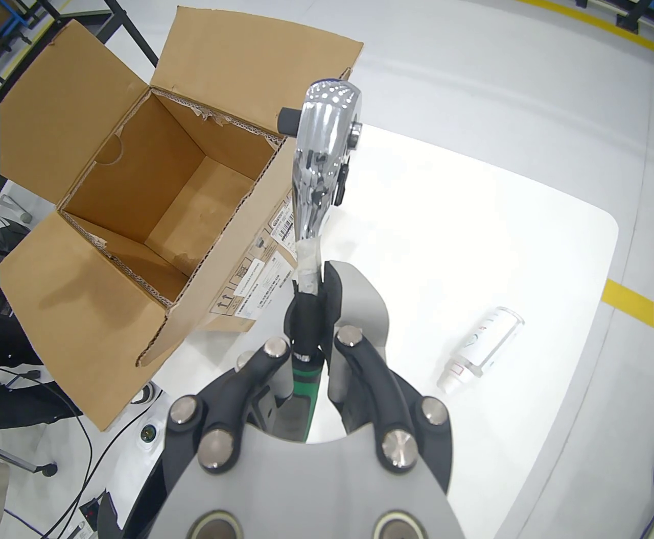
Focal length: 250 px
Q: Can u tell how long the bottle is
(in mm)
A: 138
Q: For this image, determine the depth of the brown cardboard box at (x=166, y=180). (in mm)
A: 460
